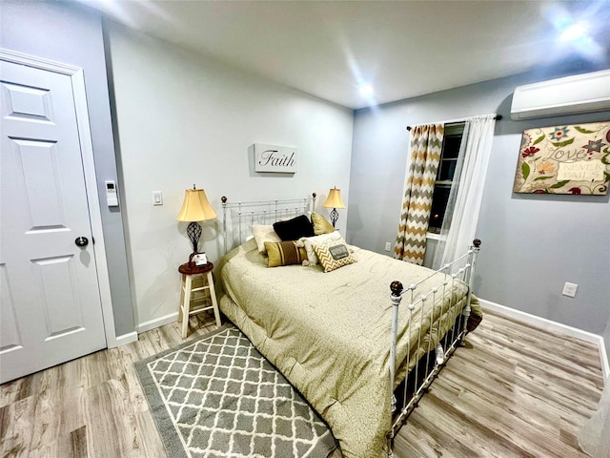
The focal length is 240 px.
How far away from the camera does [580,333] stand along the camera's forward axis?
229cm

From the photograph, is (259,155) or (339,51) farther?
(259,155)

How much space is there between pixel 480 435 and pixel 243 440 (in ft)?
4.49

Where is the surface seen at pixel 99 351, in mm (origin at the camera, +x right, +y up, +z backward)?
(-1684, -1004, -1988)

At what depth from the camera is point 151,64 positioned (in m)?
1.99

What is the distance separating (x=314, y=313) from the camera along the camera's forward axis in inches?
63.5

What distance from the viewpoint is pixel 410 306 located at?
4.29 ft

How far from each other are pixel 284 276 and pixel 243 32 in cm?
197

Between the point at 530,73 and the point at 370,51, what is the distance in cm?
162

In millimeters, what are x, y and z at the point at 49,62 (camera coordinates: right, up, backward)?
(-1627, 1058, -1542)

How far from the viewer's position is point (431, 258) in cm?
323

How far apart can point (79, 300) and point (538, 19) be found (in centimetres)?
381

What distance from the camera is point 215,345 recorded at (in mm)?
2086

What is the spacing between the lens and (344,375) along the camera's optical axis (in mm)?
1324

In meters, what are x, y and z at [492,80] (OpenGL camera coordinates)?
(1.96, 1.55, -2.54)

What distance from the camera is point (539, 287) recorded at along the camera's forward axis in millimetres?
2477

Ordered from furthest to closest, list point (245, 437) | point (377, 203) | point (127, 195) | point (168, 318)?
point (377, 203)
point (168, 318)
point (127, 195)
point (245, 437)

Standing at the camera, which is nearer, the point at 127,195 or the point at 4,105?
the point at 4,105

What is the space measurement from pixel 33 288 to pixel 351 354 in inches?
85.6

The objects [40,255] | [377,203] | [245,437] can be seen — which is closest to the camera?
[245,437]

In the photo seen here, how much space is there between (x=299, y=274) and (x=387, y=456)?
131cm

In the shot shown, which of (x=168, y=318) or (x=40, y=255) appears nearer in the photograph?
(x=40, y=255)

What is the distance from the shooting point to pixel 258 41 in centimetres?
198
